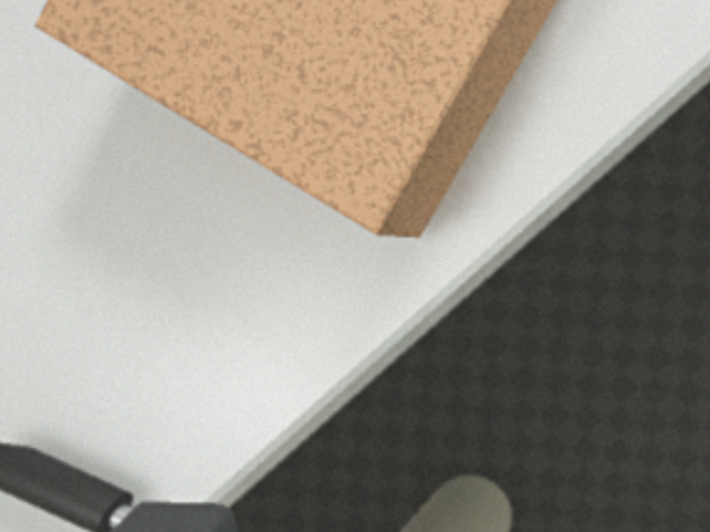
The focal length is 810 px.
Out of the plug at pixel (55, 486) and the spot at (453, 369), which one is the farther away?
spot at (453, 369)
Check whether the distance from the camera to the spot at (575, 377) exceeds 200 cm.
Nope.
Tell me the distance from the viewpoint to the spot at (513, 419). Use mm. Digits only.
846
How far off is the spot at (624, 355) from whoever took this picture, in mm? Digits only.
803
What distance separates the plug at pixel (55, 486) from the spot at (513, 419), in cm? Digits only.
67.8
